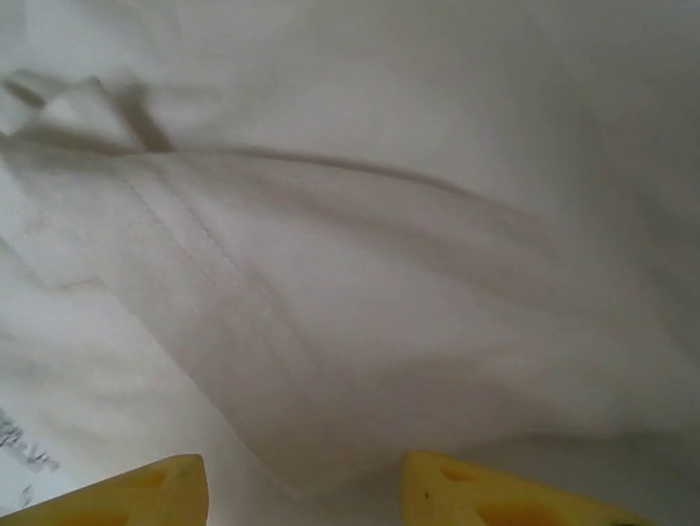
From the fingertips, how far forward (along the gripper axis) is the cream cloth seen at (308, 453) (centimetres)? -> About 2.6 centimetres along the axis.
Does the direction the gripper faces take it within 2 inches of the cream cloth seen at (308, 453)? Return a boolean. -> true
